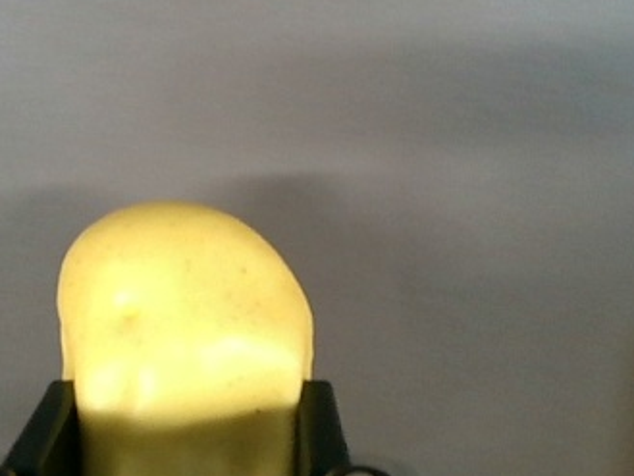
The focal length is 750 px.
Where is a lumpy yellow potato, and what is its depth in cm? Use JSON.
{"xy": [185, 318], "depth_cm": 14.6}
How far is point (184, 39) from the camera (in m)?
0.222
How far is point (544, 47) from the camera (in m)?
0.223
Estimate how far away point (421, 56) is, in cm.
22.3
